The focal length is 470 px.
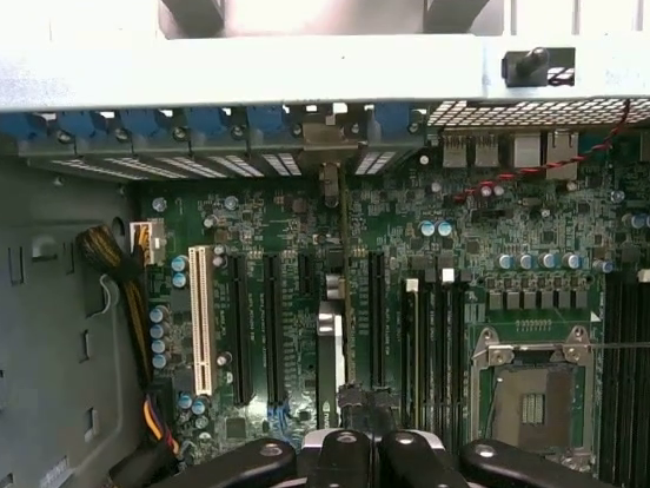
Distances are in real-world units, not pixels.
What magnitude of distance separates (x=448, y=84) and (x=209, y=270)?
0.184 metres

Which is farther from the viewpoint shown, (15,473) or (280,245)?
(280,245)

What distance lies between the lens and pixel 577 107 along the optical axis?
0.199 meters

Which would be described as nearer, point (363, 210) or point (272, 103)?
point (272, 103)

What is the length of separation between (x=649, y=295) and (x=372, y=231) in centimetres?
17.1

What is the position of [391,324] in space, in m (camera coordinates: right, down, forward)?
(0.040, 0.048, 0.275)

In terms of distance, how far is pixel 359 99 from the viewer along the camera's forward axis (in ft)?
0.403

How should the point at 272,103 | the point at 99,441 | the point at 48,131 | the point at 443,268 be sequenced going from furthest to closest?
the point at 443,268, the point at 99,441, the point at 48,131, the point at 272,103

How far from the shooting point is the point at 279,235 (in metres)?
0.274

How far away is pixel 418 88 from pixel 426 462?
9.0 cm

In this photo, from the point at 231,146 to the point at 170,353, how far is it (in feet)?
0.524

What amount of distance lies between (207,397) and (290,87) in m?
0.214

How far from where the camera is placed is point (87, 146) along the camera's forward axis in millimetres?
164

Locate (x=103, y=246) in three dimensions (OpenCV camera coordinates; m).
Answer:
(-0.098, 0.001, 0.207)

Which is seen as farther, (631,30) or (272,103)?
(631,30)

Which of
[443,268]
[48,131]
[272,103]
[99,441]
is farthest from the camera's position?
[443,268]

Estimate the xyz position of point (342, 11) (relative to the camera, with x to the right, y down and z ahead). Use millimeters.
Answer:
(10, -140, 283)

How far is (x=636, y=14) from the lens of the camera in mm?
285

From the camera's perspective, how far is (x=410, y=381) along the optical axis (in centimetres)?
27.5

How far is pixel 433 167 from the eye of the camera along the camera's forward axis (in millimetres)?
268

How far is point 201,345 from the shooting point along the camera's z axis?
0.869ft

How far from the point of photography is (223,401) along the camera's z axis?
0.278 meters

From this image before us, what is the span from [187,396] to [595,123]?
267mm
